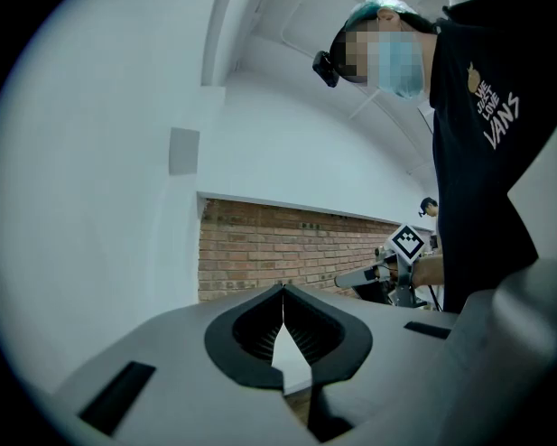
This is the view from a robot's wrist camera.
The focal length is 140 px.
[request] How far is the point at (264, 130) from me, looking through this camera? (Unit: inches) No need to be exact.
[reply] Its depth is about 37 inches.
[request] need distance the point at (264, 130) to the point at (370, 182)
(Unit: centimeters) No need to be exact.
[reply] Approximately 124 centimeters.
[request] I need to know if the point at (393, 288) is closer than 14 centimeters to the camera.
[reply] No
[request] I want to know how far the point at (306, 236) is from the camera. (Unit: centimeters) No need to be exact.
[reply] It's about 105 centimeters away.
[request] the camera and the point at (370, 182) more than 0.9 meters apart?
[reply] Yes
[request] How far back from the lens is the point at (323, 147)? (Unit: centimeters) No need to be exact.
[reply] Depth: 114 centimeters.
